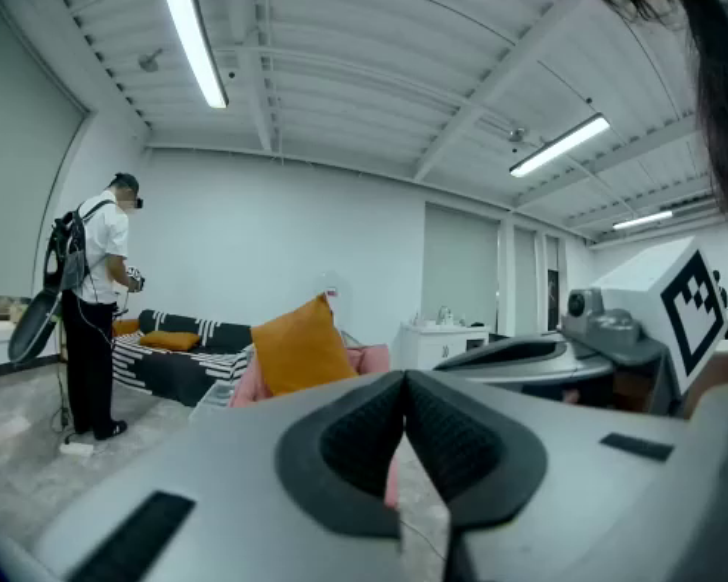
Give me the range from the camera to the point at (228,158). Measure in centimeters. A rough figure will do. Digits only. 234
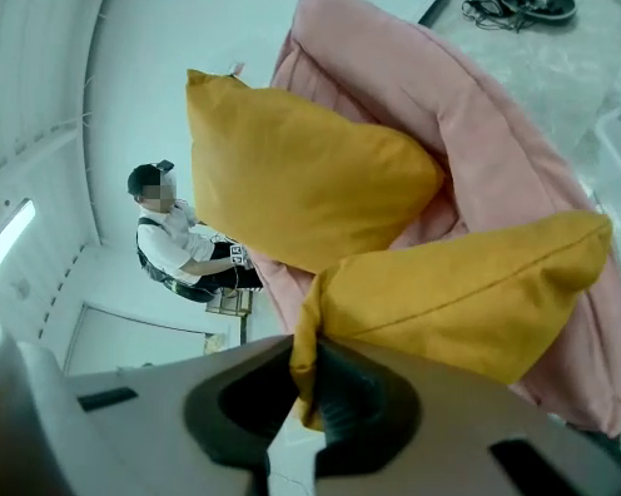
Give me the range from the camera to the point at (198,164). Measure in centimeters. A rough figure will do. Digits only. 34
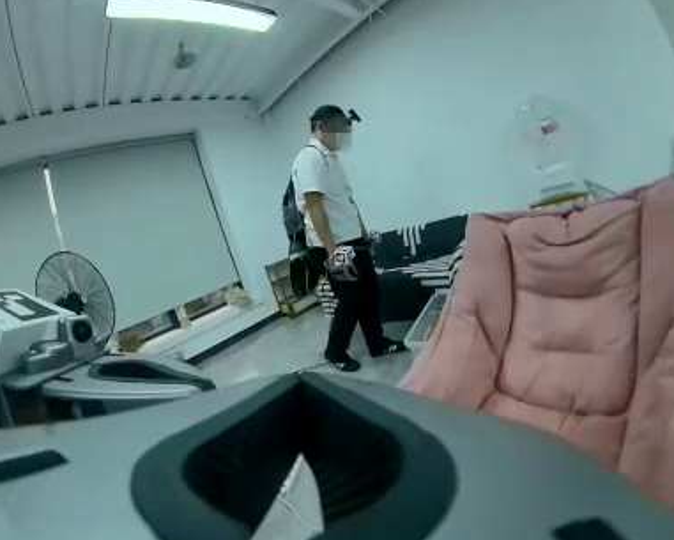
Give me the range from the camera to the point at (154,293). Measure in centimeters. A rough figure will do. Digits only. 236
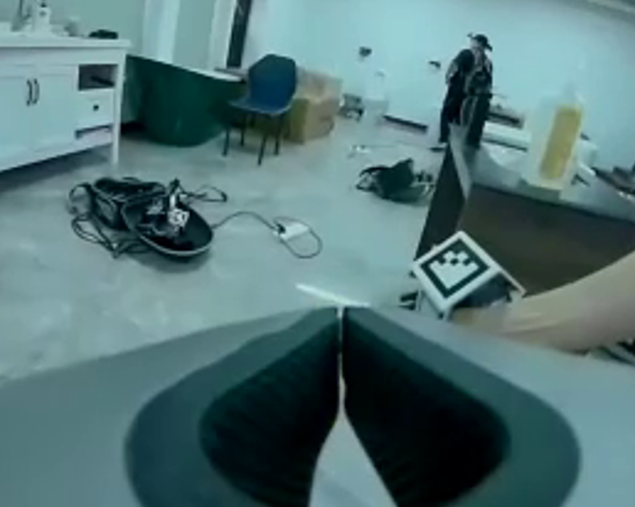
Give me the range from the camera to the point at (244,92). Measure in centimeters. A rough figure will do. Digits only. 285
